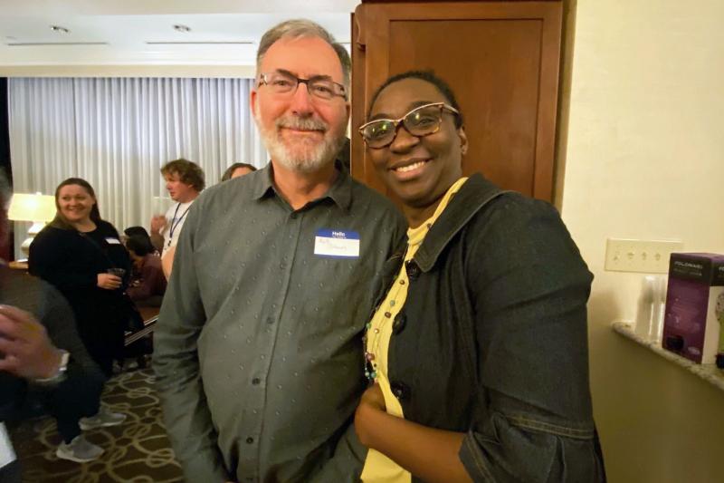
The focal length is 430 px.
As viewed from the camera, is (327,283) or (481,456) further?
(327,283)

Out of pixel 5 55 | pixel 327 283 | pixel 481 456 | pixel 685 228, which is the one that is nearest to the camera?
pixel 481 456

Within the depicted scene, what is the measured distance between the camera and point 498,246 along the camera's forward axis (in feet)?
2.09

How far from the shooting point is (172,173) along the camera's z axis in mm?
3393

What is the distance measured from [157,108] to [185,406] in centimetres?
564

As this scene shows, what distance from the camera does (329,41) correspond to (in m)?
1.15

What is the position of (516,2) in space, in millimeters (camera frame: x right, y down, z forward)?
(579, -897, 1611)

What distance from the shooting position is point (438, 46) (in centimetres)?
166

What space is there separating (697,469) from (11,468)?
182cm

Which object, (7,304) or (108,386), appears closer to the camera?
(7,304)

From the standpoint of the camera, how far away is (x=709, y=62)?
1.55 metres

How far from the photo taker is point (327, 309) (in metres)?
1.05

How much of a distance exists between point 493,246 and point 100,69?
642 centimetres

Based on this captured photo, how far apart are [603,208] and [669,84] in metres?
0.50

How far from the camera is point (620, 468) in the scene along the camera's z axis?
5.48 feet

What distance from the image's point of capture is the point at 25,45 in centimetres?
528

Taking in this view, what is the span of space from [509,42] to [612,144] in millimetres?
546

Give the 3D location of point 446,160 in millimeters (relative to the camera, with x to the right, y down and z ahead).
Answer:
(168, -160, 853)

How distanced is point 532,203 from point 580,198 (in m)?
1.14

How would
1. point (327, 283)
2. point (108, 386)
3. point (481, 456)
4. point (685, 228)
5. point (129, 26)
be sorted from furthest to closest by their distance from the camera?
point (129, 26) > point (108, 386) > point (685, 228) > point (327, 283) > point (481, 456)

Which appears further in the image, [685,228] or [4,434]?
[685,228]

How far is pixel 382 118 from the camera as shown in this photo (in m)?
0.87

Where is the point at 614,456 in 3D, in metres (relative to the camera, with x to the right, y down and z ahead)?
(0.99, 0.84, 1.68)
